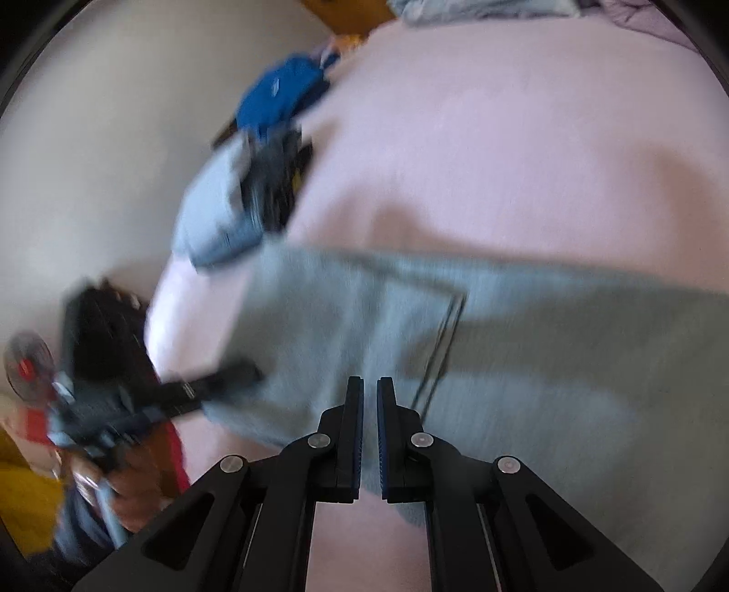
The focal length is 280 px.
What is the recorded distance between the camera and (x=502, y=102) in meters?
0.206

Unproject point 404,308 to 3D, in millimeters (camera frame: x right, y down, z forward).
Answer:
(25, -3, 185)

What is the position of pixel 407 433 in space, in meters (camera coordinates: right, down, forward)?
(0.014, 0.041, 0.089)

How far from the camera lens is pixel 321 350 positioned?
209 mm

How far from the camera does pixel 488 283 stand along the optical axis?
0.156m

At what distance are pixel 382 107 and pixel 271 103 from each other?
0.417 m

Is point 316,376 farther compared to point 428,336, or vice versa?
point 316,376

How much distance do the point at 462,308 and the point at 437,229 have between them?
2.87 inches

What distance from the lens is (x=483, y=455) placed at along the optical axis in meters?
0.122

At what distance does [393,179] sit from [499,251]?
0.144 m

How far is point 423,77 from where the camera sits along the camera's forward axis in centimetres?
32.0

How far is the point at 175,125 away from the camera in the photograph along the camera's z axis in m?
1.090

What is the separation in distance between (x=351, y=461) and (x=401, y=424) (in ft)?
0.082

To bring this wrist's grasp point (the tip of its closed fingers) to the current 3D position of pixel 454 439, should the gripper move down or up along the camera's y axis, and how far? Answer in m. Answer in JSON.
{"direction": "down", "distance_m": 0.031}

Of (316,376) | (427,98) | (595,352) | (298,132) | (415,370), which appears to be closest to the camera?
(595,352)

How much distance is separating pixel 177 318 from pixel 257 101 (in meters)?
0.607

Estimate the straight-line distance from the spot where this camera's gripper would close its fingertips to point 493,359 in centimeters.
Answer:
6.9

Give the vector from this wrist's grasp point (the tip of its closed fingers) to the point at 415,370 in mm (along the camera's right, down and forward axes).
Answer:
(28, -2, 37)

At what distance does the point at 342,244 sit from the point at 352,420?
20.2 cm

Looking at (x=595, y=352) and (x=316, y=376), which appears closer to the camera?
(x=595, y=352)

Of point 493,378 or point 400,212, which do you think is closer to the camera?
point 493,378

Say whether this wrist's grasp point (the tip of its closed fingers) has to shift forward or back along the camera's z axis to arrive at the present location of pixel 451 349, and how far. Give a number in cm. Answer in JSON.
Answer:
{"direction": "forward", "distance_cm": 2.8}

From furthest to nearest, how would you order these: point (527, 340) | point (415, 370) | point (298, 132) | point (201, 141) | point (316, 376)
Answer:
point (201, 141)
point (298, 132)
point (316, 376)
point (415, 370)
point (527, 340)

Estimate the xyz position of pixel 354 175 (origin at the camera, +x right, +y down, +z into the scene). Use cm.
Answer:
(-1.3, -16.2, 30.6)

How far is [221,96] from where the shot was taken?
117.9cm

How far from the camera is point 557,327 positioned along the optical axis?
4.83 inches

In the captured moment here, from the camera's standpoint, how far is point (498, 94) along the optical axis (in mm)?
214
